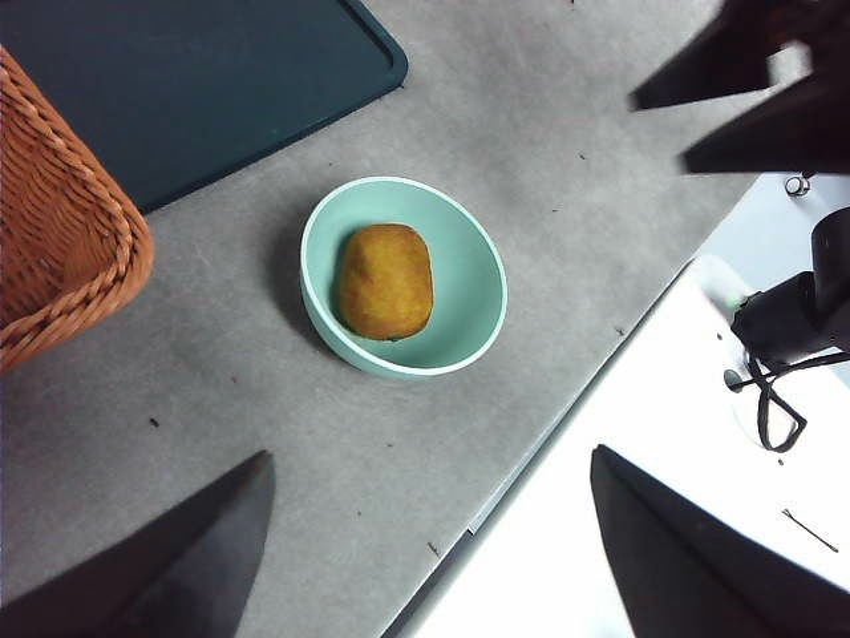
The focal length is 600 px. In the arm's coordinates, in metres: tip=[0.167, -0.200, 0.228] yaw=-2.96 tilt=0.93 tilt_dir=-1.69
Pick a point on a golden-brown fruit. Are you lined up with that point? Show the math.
Golden-brown fruit: at (385, 282)
Going straight down, the gripper lands at: (279, 579)
Error right in the image ~ 0.033 m
Error up in the image ~ 0.151 m
Image right, in the arm's axes = (cos(yaw), sin(yaw)) = (cos(-2.96), sin(-2.96)) = (-0.984, -0.181)
Image up, in the arm's axes = (-sin(yaw), cos(yaw)) = (0.181, -0.984)
Move = error right * image right + error up * image up = 0.033 * (-0.984, -0.181) + 0.151 * (0.181, -0.984) = (-0.005, -0.155) m
New position = tip + move = (0.167, -0.200) + (-0.005, -0.155) = (0.162, -0.355) m
Distance to move = sqrt((-0.005)**2 + (-0.155)**2) = 0.155 m
Lined up (within 0.02 m)? 0.155 >= 0.02, so no
